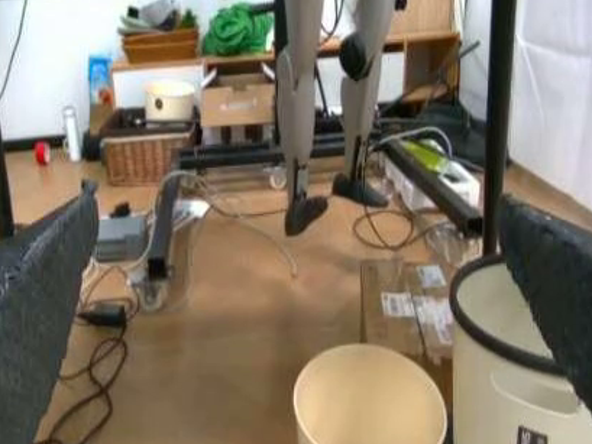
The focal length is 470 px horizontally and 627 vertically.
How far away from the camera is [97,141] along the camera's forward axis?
7.710 feet

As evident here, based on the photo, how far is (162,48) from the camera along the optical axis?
7.426 feet

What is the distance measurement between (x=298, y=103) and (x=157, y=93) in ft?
3.54

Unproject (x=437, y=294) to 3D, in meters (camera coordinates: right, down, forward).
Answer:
(0.301, 0.114, 1.045)

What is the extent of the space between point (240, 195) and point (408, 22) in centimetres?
111.6

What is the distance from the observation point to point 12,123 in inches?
99.15

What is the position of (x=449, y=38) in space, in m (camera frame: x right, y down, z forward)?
(0.779, -0.709, 2.462)

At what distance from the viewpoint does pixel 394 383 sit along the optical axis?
31.75 inches

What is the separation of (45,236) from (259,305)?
1321mm

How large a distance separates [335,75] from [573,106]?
104.8 centimetres

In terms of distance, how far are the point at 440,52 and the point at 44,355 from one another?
2630 millimetres

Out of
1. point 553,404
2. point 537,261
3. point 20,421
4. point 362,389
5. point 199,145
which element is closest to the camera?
point 20,421

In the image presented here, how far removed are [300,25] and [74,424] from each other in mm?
882

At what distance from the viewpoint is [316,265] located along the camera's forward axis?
5.167 feet

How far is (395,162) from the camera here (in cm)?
195.4

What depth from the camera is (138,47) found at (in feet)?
7.36

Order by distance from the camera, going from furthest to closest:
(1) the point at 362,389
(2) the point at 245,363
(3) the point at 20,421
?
(2) the point at 245,363 > (1) the point at 362,389 > (3) the point at 20,421

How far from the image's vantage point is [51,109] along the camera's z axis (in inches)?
99.54

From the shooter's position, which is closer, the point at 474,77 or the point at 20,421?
the point at 20,421

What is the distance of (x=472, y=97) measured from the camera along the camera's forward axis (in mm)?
2375

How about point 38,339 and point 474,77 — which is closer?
point 38,339

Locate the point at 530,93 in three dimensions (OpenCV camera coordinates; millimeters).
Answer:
(917, -383, 1926)

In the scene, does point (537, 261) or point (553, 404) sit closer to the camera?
point (537, 261)
